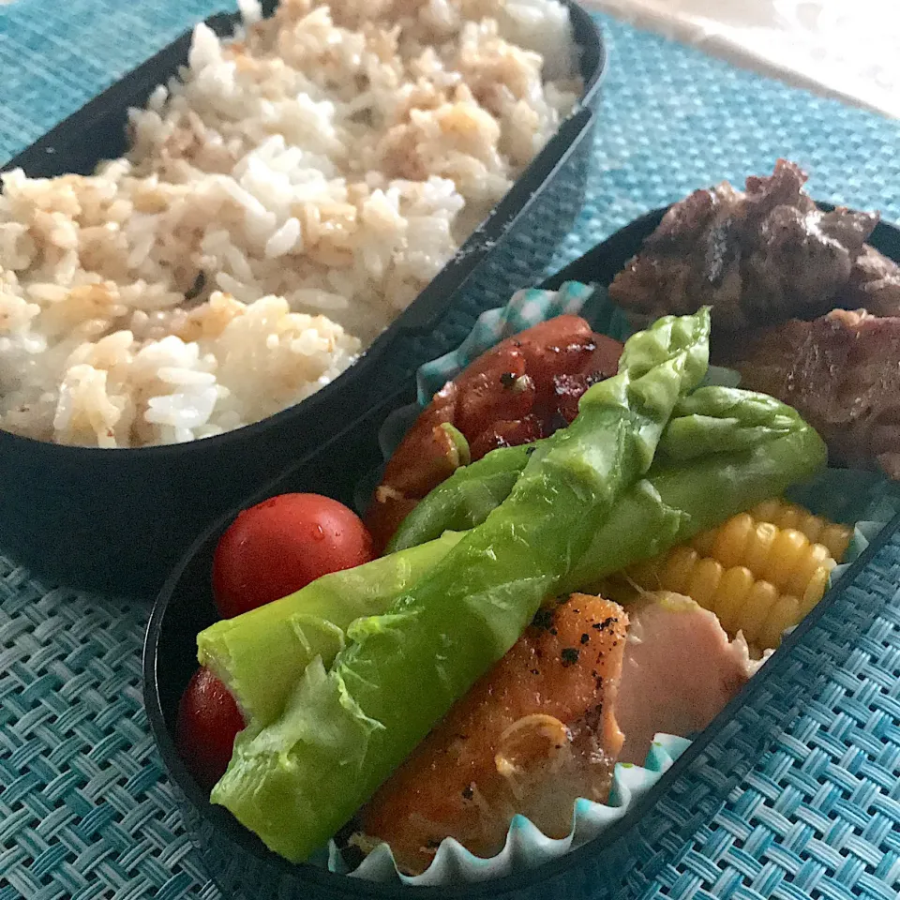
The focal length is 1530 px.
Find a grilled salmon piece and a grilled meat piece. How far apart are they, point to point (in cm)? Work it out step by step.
Grilled salmon piece: pixel (515, 742), depth: about 21.1 cm
Grilled meat piece: pixel (747, 255), depth: about 29.0 cm
Gap across the image: about 9.1 cm
Depth gap = 29.0 - 21.1 = 7.9 cm
Straight-line distance = sqrt(gap across the image^2 + depth gap^2) = sqrt(9.1^2 + 7.9^2) = 12.1 cm
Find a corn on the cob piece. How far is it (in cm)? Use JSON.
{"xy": [754, 570], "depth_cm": 24.6}
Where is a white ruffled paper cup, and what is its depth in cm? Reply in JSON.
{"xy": [525, 832], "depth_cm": 20.6}
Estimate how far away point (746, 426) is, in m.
0.253
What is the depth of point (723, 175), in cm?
38.1
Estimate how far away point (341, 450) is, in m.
0.264
